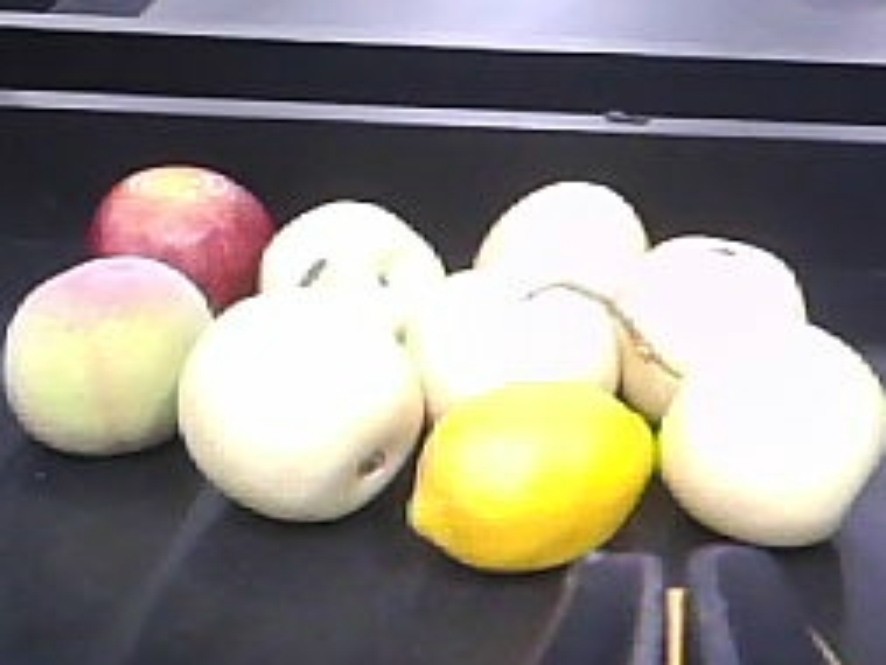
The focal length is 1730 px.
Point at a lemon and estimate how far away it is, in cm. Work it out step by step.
Pixel: (537, 470)
Opposite edges: (418, 477), (649, 477)
Span in the image = 649 - 418 = 231 px
True span ≈ 8.2 cm
Distance from the camera = focal length × true span / span in the image = 1730 × 8.2 / 231 = 61.4 cm
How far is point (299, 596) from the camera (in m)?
0.59
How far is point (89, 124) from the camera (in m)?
0.82
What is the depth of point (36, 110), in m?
0.82
